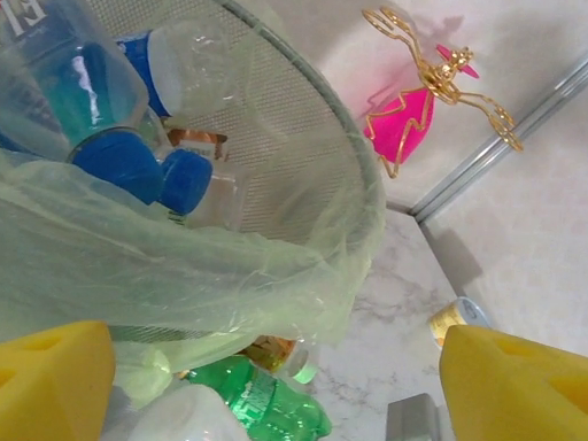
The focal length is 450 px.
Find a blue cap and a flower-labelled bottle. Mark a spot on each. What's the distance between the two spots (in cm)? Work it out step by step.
Blue cap: at (117, 156), depth ≈ 17.2 cm
Flower-labelled bottle: at (63, 95), depth ≈ 17.7 cm
Offset across the image ≈ 3.4 cm
Depth offset = 17.7 - 17.2 = 0.5 cm
Total distance = √(offset across the image² + depth offset²) = √(3.4² + 0.5²) = 3.4 cm
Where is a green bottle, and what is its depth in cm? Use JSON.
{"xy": [283, 419], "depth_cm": 39.9}
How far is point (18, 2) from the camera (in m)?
0.180
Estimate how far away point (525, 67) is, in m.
0.754
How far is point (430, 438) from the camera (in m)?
0.206
